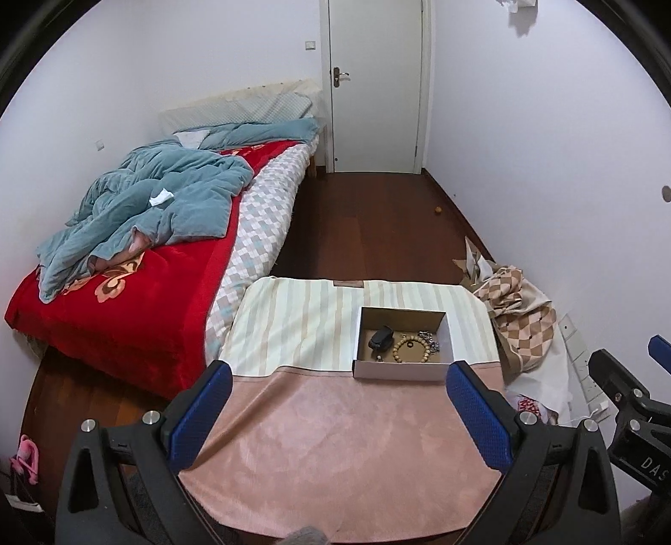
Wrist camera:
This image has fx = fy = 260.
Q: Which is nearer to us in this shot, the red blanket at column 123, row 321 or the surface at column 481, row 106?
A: the red blanket at column 123, row 321
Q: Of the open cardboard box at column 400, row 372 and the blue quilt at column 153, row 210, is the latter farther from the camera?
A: yes
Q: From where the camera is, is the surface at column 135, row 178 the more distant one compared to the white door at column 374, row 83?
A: no
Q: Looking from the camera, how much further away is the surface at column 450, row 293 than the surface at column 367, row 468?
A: 0.276 meters
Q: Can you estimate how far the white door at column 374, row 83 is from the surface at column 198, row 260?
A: 2.129 meters
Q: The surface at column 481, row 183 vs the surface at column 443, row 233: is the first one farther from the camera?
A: no
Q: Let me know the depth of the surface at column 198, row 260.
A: 0.651 meters
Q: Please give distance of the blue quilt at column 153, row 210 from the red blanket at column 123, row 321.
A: 0.430 meters
